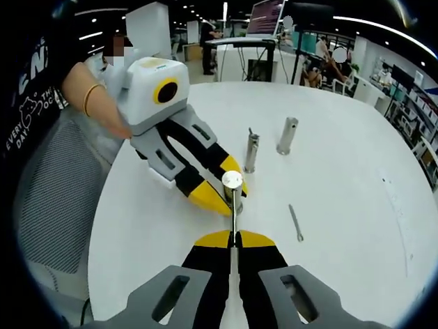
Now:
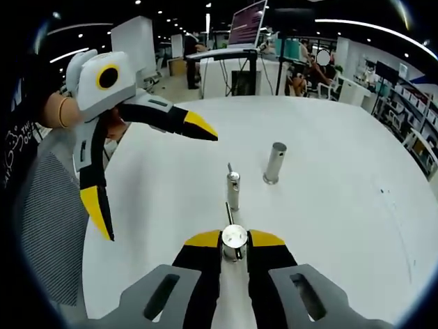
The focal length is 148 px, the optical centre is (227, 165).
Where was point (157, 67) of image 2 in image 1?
[172, 51]
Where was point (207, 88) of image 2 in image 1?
[224, 73]
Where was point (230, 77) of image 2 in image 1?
[247, 65]
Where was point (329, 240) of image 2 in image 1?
[332, 209]
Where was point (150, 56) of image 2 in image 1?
[165, 41]
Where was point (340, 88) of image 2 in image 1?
[354, 87]
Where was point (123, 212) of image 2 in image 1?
[144, 172]
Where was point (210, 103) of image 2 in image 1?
[228, 86]
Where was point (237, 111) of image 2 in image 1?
[254, 94]
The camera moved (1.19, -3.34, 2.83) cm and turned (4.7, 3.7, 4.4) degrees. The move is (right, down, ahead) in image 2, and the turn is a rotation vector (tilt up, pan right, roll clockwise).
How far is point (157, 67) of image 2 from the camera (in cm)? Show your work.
Match in image 1: (172, 51)
Lens distortion: too large to triangulate
Depth ≈ 302.7 cm
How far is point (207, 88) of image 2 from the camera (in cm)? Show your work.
Match in image 1: (224, 73)
Lens distortion: too large to triangulate
Depth ≈ 177.3 cm
